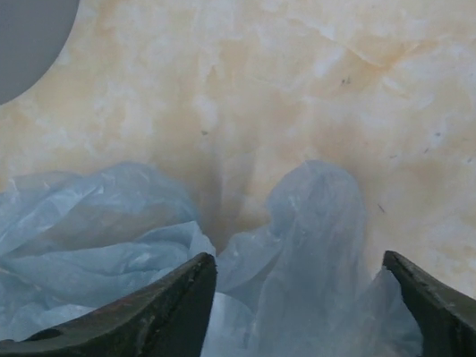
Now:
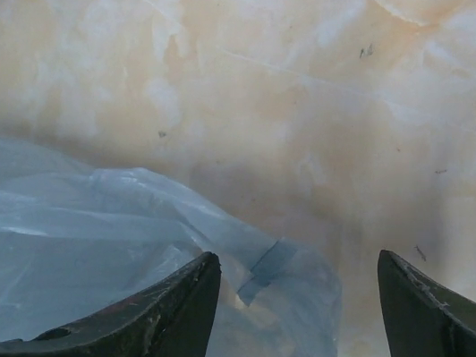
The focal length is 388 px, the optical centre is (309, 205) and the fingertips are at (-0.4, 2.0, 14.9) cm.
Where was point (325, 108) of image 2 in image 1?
[319, 117]
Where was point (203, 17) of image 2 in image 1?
[235, 54]
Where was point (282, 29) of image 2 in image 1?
[290, 65]
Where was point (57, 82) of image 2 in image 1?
[122, 96]
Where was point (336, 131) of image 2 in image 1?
[326, 132]
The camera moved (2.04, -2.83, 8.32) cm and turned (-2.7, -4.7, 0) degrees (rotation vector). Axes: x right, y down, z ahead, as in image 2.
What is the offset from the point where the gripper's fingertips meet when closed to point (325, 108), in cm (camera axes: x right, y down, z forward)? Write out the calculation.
Same point in image 1: (319, 117)
Lens distortion: small
Without the rotation = (319, 117) rotated by (2.7, 4.7, 0) degrees = (351, 97)
Parallax in x = 351 - 325 = 26 px
Pixels from centre = 351 - 309 = 42 px
Depth = (focal length * move right - pixels from centre * move ahead) / parallax = (388 * 2.04 - 42 * 8.32) / 26 = (791.52 - 349.44) / 26 = 442.08 / 26 = 17.0 cm
Right of the camera = (x - centre x) * depth / focal length = (325 - 309) * 17.0 / 388 = 0.7 cm
Down from the camera = (y - centre y) * depth / focal length = (108 - 205) * 17.0 / 388 = -4.2 cm
Offset = (right, down, depth) - fingertips = (0.7, -4.2, 17.0) - (-0.4, 2.0, 14.9) = (1.1, -6.2, 2.1) cm
Would closing now pinch that exact spot? no
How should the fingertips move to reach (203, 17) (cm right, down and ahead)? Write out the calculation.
Same point in image 1: (235, 54)
Lens distortion: small
Without the rotation = (235, 54) rotated by (2.7, 4.7, 0) degrees = (266, 35)
Parallax in x = 266 - 203 = 63 px
Pixels from centre = 266 - 309 = -43 px
Depth = (focal length * move right - pixels from centre * move ahead) / parallax = (388 * 2.04 - (-43) * 8.32) / 63 = (791.52 - (-357.76)) / 63 = 1149.28 / 63 = 18.2 cm
Right of the camera = (x - centre x) * depth / focal length = (203 - 309) * 18.2 / 388 = -5.0 cm
Down from the camera = (y - centre y) * depth / focal length = (17 - 205) * 18.2 / 388 = -8.8 cm
Offset = (right, down, depth) - fingertips = (-5.0, -8.8, 18.2) - (-0.4, 2.0, 14.9) = (-4.6, -10.8, 3.3) cm
Would closing now pinch that exact spot? no
